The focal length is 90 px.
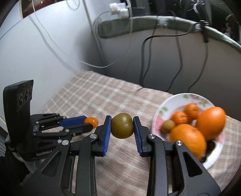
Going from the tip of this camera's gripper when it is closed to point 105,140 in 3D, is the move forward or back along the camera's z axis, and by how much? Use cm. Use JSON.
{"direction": "back", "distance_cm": 5.3}

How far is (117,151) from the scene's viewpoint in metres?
0.163

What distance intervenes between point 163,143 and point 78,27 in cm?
50.2

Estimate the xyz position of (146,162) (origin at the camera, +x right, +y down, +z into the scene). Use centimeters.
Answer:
(4.8, 12.6, 13.6)

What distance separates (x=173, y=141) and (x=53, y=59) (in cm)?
45.8

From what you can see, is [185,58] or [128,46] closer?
[185,58]

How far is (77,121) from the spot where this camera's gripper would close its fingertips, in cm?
9.3

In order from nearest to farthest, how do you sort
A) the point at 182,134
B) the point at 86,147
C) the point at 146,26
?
1. the point at 86,147
2. the point at 182,134
3. the point at 146,26

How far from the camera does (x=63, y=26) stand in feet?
0.847

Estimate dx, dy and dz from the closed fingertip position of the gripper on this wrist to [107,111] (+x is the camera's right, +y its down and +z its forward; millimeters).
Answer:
(-37, 6, 104)

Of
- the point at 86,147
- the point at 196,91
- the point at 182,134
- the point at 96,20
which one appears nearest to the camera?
the point at 86,147

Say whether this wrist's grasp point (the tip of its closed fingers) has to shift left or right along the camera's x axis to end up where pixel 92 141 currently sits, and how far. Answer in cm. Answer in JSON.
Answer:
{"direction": "left", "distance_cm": 2.6}

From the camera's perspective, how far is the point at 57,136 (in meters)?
0.100

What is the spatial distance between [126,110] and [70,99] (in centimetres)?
20.6

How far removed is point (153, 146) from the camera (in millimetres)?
65

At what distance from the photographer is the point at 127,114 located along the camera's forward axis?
0.116 meters

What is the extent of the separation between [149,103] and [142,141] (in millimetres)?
166

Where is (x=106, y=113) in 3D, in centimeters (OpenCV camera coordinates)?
(-3.6, 4.7, 23.0)

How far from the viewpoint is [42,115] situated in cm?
14.3

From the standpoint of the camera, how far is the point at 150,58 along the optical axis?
0.338 metres

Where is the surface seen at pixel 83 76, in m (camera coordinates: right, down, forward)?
(-0.164, -0.082, 0.375)

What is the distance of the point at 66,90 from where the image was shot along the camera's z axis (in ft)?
1.106

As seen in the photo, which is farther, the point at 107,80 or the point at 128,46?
the point at 128,46

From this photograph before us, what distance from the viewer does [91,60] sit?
1.532ft

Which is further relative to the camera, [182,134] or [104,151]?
[182,134]

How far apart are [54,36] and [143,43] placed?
36.8 centimetres

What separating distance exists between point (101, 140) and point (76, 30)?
46.1 centimetres
